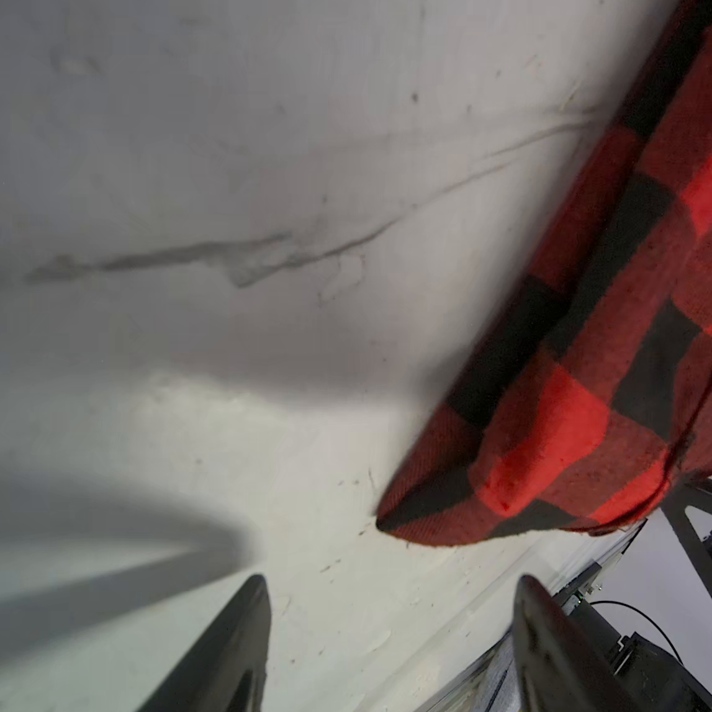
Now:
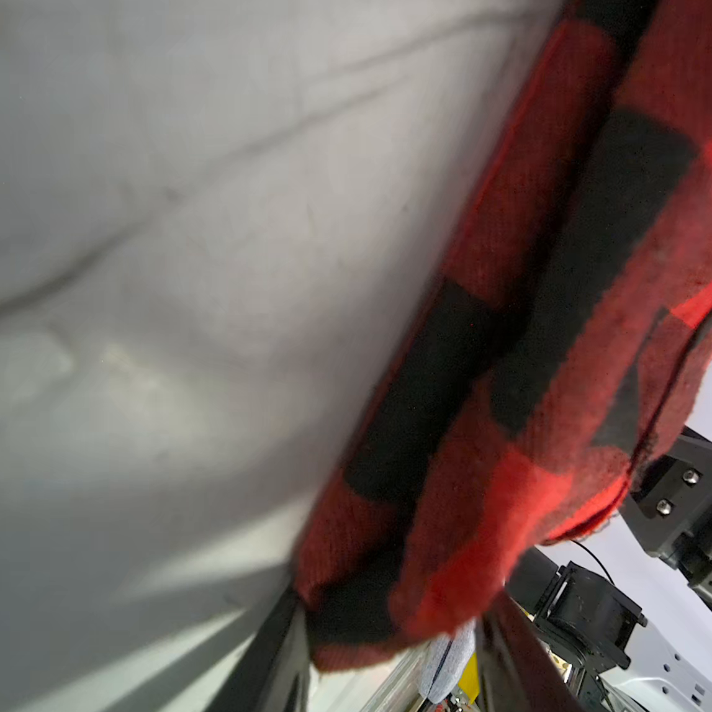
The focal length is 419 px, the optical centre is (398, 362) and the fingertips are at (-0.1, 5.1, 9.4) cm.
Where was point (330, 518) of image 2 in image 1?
[436, 429]
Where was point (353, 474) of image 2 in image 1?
[456, 398]
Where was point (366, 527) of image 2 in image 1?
[457, 440]
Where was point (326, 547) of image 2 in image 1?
[429, 451]
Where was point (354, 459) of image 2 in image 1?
[458, 387]
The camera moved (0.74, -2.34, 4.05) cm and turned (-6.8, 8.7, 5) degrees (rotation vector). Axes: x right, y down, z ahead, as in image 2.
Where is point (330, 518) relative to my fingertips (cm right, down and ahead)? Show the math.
In image 1: (436, 429)
Lens distortion: small
Without the rotation = (436, 429) rotated by (6.8, -8.7, -5) degrees = (376, 378)
Disparity in y = 378 - 518 = -140 px
Pixels from centre = 378 - 362 = 16 px
Depth = (focal length * move down - pixels from centre * move ahead) / disparity = (419 * (-2.34) - 16 * 4.05) / (-140) = (-980.46 - 64.8) / (-140) = -1045.26 / (-140) = 7.5 cm
Right of the camera ~ -1.2 cm
Down from the camera ~ 2.6 cm
From the fingertips = (right, down, depth) - fingertips = (-1.2, 2.6, 7.5) - (-0.1, 5.1, 9.4) = (-1.1, -2.5, -1.9) cm
Between the fingers? no
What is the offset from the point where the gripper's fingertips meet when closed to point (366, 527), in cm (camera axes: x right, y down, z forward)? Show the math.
In image 1: (457, 440)
Lens distortion: small
Without the rotation = (457, 440) rotated by (6.8, -8.7, -5) degrees = (397, 386)
Disparity in y = 386 - 527 = -141 px
Pixels from centre = 386 - 362 = 24 px
Depth = (focal length * move down - pixels from centre * move ahead) / disparity = (419 * (-2.34) - 24 * 4.05) / (-141) = (-980.46 - 97.2) / (-141) = -1077.66 / (-141) = 7.6 cm
Right of the camera ~ -0.6 cm
Down from the camera ~ 2.8 cm
From the fingertips = (right, down, depth) - fingertips = (-0.6, 2.8, 7.6) - (-0.1, 5.1, 9.4) = (-0.5, -2.3, -1.8) cm
Between the fingers? no
